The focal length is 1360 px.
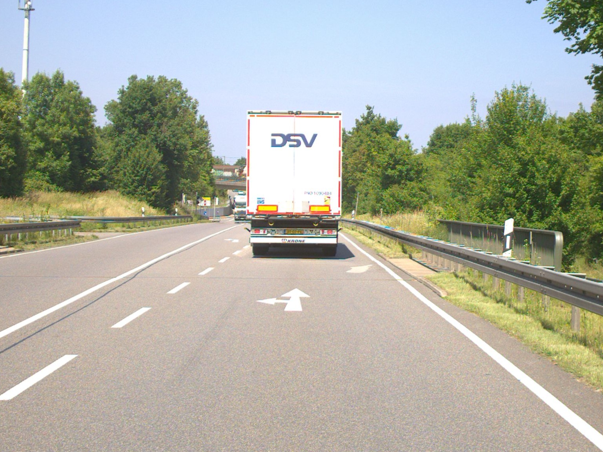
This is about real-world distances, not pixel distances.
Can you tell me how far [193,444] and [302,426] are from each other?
3.07 feet

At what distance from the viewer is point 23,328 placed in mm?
15610

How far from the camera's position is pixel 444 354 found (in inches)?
527

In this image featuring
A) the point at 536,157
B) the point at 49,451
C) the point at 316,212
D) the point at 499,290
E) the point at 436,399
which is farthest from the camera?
the point at 536,157

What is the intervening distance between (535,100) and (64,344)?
113ft

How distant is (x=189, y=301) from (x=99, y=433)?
11.3 m

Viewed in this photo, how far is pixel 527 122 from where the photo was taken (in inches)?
1823

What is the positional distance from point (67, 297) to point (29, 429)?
38.2ft

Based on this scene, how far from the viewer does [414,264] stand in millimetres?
31777

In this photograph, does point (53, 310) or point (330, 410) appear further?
point (53, 310)

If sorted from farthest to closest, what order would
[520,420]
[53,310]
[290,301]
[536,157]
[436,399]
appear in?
[536,157], [290,301], [53,310], [436,399], [520,420]

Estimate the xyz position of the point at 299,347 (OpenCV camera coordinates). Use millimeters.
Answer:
(-23, 1239, 13873)

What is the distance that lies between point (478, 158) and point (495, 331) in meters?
40.9

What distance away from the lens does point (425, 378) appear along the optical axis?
11.7m

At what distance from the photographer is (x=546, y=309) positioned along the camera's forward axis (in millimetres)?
18020

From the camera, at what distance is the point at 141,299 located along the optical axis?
65.7 feet

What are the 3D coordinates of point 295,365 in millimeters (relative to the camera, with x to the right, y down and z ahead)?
(-50, 1264, 12382)

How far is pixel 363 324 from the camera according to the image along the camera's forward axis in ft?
54.6

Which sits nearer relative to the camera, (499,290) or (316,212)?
(499,290)

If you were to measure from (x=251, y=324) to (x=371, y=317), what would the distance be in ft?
6.49

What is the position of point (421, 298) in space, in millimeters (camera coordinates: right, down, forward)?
(1893, 1135, 21258)

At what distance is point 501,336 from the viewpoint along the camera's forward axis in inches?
600

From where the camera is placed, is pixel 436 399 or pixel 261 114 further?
pixel 261 114
